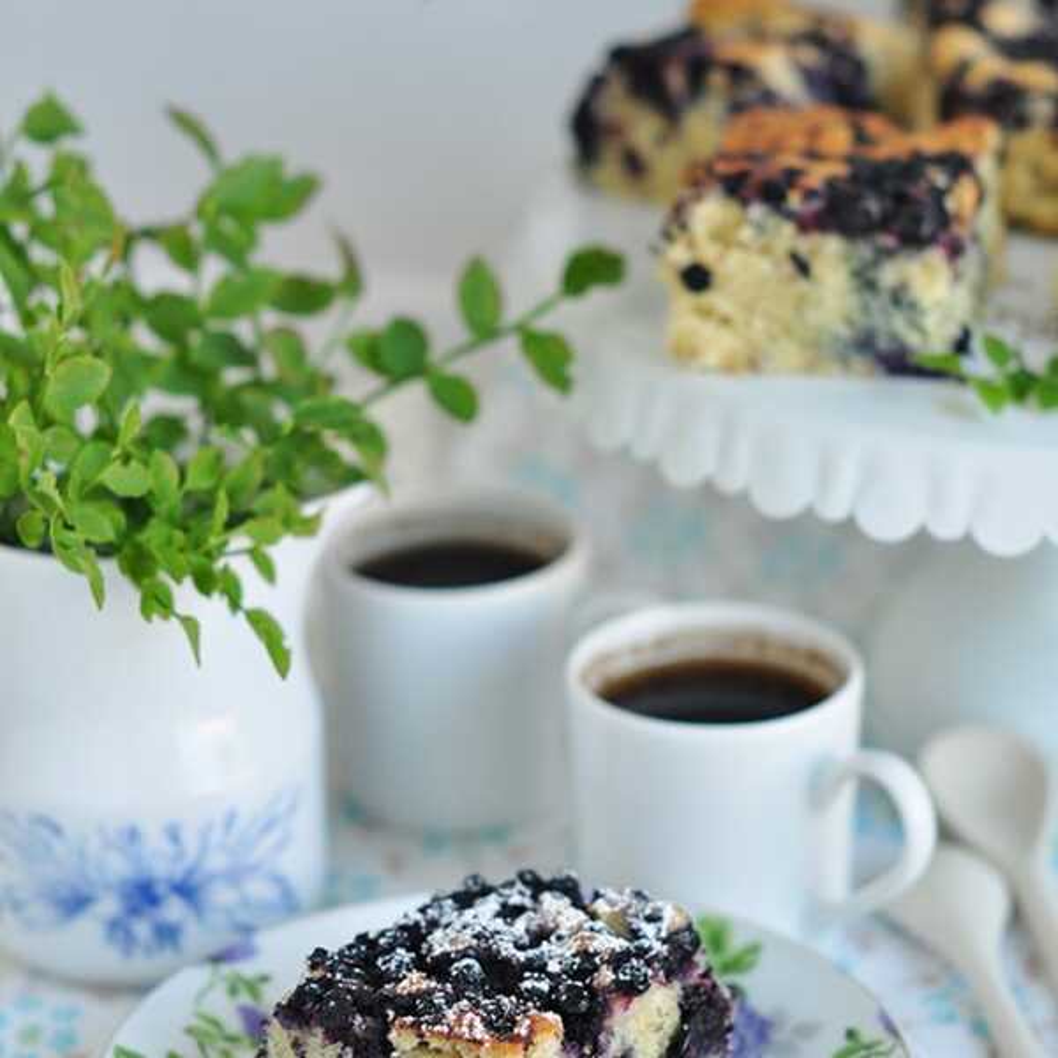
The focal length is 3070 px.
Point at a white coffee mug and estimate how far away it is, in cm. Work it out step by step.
Position in the image: (736, 773)
Opposite edges: (570, 667), (908, 886)
Size in the image = sqrt((908 - 570)^2 + (886 - 667)^2) = 403 px
Physical size: about 9.5 cm
Distance = focal length * physical size / size in the image = 3070 * 9.5 / 403 = 72.4 cm
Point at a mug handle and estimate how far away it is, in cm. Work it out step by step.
Position in the image: (908, 820)
Opposite edges: (884, 753), (884, 905)
Size in the image = 905 - 753 = 152 px
Physical size: about 3.6 cm
Distance = focal length * physical size / size in the image = 3070 * 3.6 / 152 = 72.7 cm
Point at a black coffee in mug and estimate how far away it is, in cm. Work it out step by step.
Position in the image: (715, 690)
Opposite edges: (600, 690), (833, 688)
Size in the image = sqrt((833 - 600)^2 + (690 - 688)^2) = 233 px
Physical size: about 5.7 cm
Distance = focal length * physical size / size in the image = 3070 * 5.7 / 233 = 75.1 cm
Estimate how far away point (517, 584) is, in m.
0.78
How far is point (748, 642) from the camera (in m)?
0.76
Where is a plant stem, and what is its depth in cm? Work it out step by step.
Position in the image: (469, 348)
Opposite edges: (358, 402), (563, 298)
Size in the image = sqrt((563 - 358)^2 + (402 - 298)^2) = 230 px
Physical size: about 5.6 cm
Distance = focal length * physical size / size in the image = 3070 * 5.6 / 230 = 74.7 cm
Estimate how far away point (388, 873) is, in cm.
78.0
